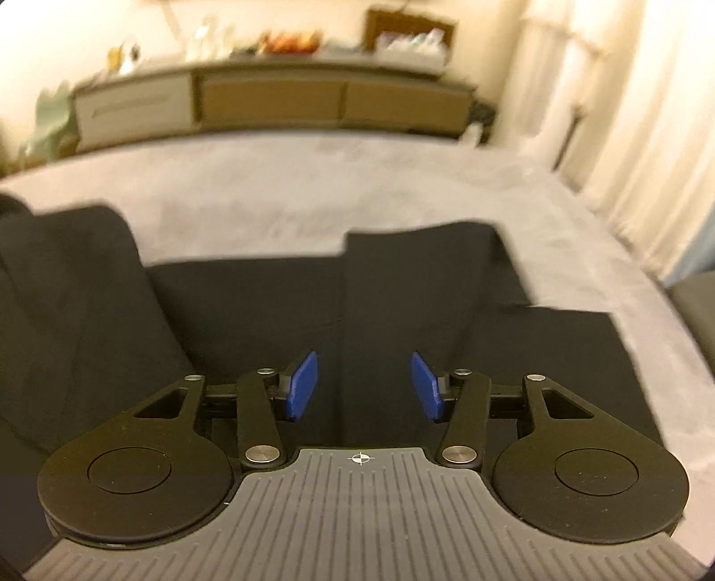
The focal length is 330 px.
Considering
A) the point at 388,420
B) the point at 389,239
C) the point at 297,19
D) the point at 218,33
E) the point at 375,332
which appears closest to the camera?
the point at 388,420

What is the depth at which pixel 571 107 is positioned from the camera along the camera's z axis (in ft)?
4.095

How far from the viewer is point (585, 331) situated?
9.69 inches

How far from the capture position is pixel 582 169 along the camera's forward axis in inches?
57.81

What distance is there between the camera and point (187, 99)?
1.051m

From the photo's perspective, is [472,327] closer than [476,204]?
Yes

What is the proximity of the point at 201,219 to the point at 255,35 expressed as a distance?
4.787 ft

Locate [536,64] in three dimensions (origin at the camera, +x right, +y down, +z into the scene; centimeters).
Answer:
(79.7, -103.9, 115.3)

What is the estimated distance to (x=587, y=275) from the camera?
31.1 cm

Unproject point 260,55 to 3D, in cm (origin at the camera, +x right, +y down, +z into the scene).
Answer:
(-42.0, -92.8, 106.2)

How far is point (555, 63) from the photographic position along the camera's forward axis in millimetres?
1087

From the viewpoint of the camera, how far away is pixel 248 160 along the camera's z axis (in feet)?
1.239

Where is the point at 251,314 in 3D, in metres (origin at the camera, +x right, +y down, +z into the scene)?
(-0.070, 0.017, 0.198)

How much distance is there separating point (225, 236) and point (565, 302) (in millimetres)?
317

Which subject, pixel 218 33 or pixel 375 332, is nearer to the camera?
pixel 375 332

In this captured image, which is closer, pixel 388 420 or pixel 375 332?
pixel 388 420

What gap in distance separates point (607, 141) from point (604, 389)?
1675 millimetres

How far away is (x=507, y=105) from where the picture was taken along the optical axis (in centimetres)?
141.5

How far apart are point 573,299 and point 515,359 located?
13.6 centimetres

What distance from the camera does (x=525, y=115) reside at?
52.99 inches

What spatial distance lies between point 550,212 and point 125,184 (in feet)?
1.816

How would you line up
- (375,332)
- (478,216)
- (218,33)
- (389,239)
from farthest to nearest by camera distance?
(218,33) → (478,216) → (389,239) → (375,332)

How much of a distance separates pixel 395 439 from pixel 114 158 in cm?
51.7
